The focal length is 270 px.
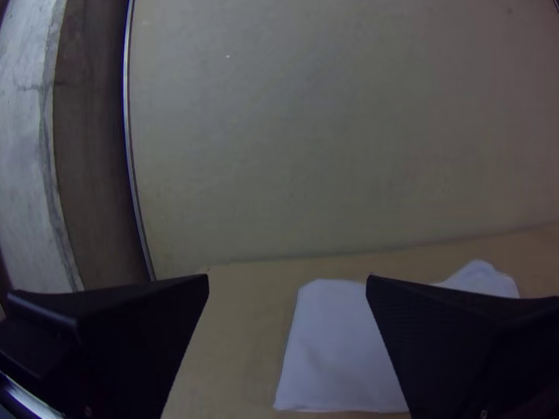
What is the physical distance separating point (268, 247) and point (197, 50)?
1.607ft

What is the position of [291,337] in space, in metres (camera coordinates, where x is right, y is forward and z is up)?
(0.014, 0.294, -0.152)

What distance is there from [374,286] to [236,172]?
0.509 m

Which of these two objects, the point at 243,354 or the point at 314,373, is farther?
the point at 243,354

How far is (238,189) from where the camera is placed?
0.582 m

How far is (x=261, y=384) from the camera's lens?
0.756 feet

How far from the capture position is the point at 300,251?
59.7 cm

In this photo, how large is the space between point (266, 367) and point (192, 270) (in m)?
0.433

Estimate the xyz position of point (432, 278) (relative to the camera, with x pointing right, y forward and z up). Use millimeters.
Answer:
(251, 381, -113)

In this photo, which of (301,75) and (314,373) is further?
(301,75)

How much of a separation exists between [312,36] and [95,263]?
69.5 cm

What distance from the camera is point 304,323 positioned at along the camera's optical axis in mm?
307

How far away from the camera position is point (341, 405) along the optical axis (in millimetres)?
189

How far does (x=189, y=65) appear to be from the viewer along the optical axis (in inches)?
20.90

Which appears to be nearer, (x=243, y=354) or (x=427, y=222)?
(x=243, y=354)

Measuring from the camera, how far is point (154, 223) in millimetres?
620

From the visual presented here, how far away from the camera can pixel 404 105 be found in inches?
19.96
